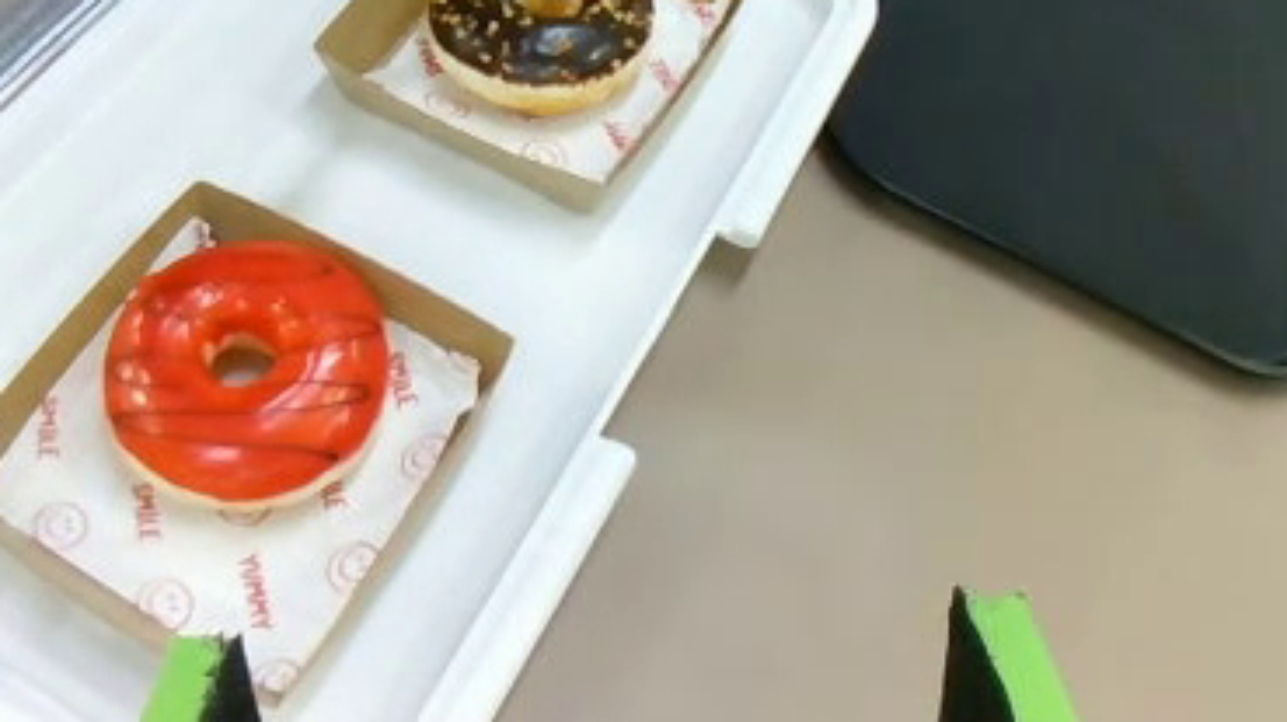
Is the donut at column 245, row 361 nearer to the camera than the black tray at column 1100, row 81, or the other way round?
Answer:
The donut.
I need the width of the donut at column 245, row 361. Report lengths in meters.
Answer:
0.089 meters.
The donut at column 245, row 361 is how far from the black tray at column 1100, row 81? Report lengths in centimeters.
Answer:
41.9 centimeters.
